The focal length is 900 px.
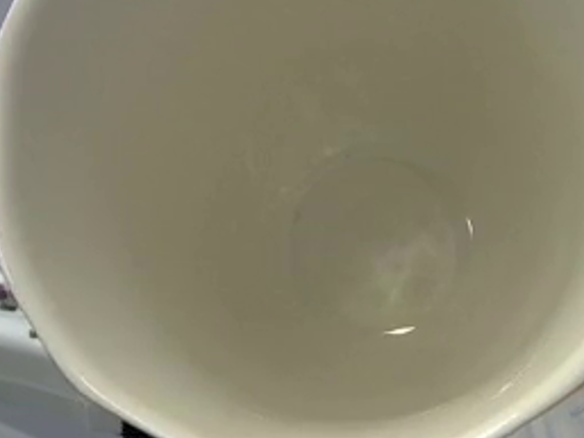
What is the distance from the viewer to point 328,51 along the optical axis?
0.444ft

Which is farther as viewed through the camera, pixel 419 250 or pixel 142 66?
pixel 419 250

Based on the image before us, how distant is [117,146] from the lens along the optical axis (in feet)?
0.410

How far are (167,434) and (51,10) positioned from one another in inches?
2.10

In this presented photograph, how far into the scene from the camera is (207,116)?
13.5cm

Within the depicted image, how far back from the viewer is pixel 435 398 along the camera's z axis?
0.121 m

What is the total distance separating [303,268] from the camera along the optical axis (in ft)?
0.486

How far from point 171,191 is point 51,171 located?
0.021m

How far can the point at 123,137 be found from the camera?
0.413ft

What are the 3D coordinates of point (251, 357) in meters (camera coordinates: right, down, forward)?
(-0.006, 0.021, 0.133)

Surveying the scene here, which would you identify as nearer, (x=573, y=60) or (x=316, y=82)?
(x=573, y=60)

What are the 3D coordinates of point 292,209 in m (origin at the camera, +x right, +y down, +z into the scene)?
(0.000, -0.001, 0.148)

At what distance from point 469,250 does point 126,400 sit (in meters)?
0.063

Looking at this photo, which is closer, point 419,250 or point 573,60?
point 573,60

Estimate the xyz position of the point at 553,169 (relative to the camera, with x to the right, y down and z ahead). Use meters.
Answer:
(0.036, -0.007, 0.124)

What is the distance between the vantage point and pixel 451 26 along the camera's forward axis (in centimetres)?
12.6

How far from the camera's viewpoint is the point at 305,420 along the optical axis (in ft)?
0.390

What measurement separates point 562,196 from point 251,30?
0.162ft

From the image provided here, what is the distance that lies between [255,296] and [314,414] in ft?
0.088

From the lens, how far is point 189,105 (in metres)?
0.132

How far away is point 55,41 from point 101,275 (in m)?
0.030
